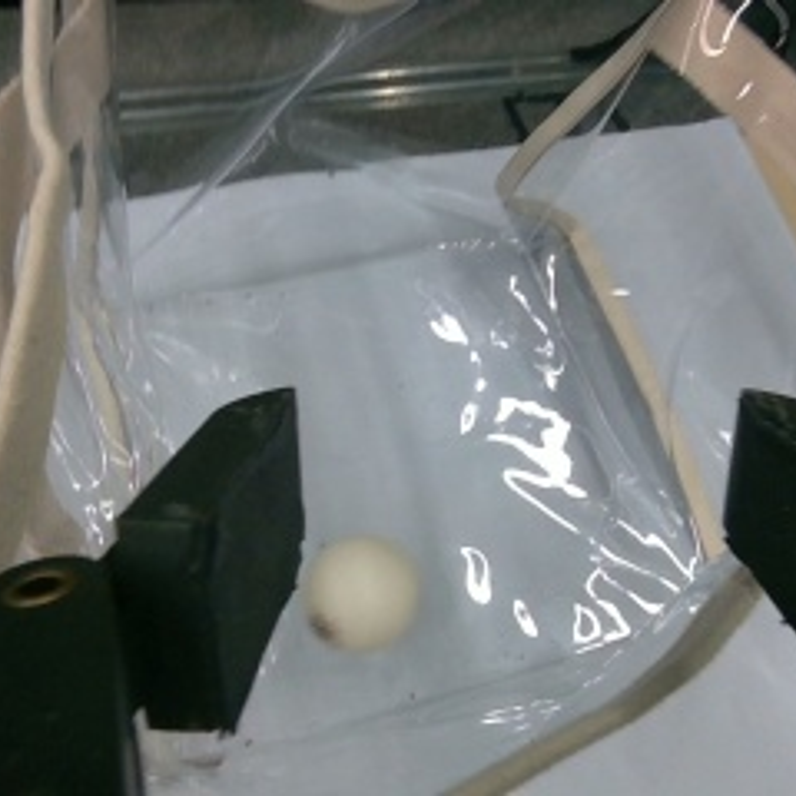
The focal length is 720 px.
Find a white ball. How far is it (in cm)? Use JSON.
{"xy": [363, 578], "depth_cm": 30.1}
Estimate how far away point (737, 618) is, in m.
0.084
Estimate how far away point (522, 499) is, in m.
0.327
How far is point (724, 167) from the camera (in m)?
0.417
